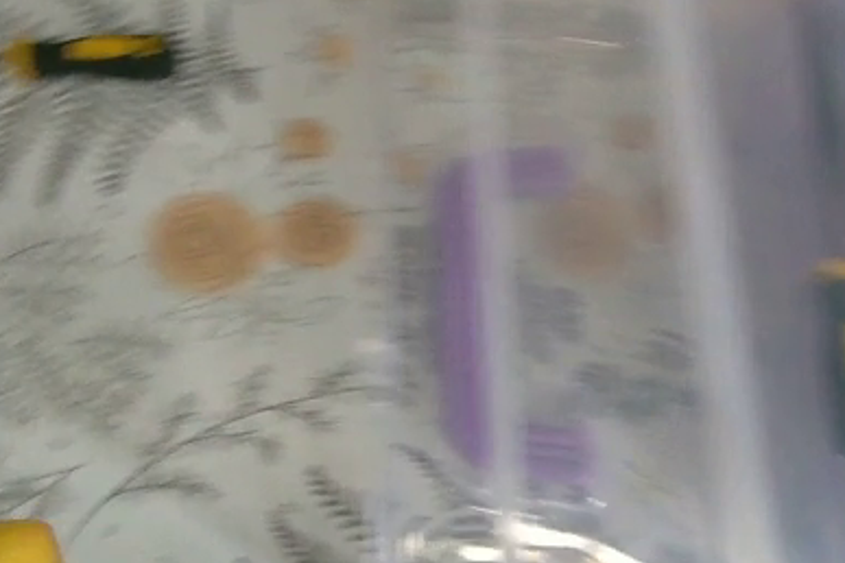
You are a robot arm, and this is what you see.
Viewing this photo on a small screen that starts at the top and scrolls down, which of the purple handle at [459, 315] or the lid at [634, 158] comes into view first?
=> The lid
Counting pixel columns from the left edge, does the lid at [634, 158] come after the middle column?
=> Yes
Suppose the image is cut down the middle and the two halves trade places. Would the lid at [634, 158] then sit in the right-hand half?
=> No
